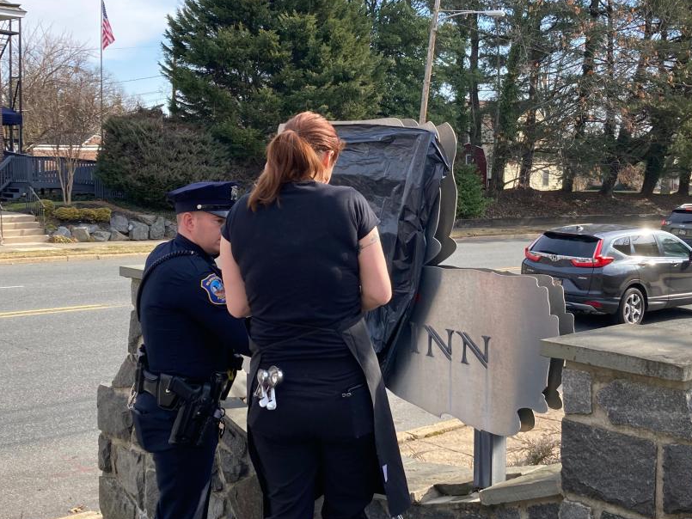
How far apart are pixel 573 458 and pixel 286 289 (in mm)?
1030

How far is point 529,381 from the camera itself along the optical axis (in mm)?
2757

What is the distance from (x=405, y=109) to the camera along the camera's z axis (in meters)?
32.4

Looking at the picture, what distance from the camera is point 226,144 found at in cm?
2651

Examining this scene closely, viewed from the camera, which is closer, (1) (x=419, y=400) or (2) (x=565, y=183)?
(1) (x=419, y=400)

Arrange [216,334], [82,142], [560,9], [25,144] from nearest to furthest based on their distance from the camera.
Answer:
[216,334], [82,142], [560,9], [25,144]

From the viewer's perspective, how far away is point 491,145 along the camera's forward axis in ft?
117

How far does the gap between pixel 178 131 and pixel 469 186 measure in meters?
11.8

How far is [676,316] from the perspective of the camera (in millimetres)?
12632

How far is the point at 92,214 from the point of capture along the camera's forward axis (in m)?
22.8

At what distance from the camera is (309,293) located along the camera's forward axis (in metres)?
2.49

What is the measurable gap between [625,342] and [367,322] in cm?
115

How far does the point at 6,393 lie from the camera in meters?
7.21

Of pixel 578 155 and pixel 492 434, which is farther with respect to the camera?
pixel 578 155

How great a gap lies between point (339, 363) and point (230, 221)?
0.60 meters

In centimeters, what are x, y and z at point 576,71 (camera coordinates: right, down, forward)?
(967, -789, 3260)

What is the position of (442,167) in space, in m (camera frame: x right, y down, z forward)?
(0.40, -0.38, 3.20)

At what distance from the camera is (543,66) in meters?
32.9

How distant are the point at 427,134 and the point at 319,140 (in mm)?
748

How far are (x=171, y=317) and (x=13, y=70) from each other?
4540cm

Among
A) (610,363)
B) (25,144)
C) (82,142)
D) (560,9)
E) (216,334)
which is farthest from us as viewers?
(25,144)

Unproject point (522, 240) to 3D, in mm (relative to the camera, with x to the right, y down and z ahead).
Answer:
(5845, -642, 25803)

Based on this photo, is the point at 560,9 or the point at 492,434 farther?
the point at 560,9
